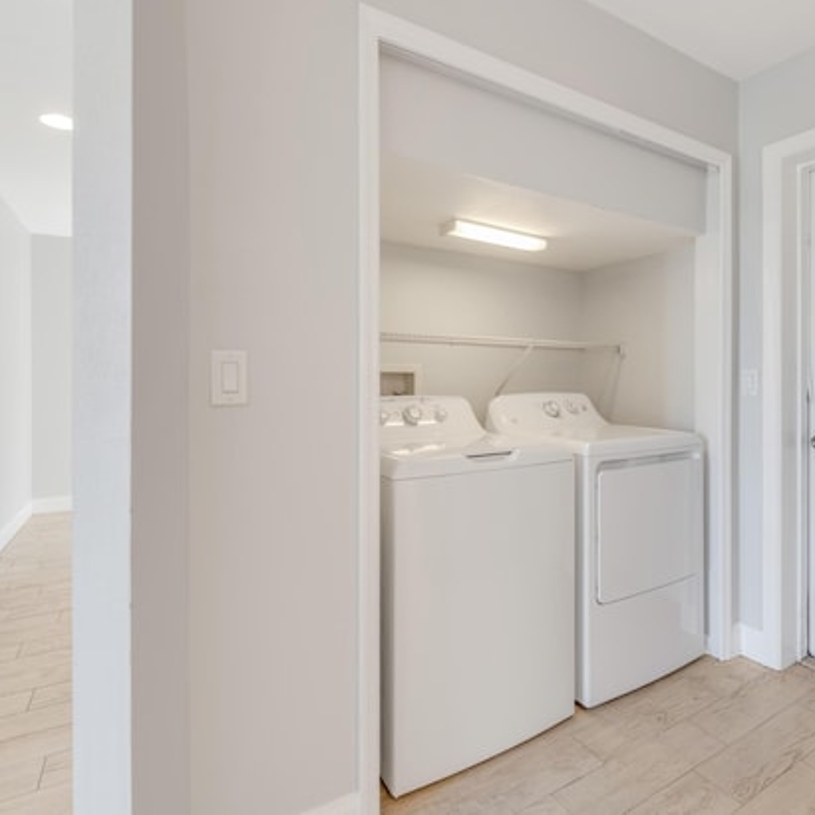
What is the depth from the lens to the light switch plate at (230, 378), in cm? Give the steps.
Opposite edges: (228, 350), (228, 406)
Actual size across the line of sight ~ 12.6 cm
Apparent size = 406 - 350 = 56 px
Focal length ~ 520 px
Distance from the camera = focal length * actual size / apparent size = 520 * 12.6 / 56 = 117.0 cm
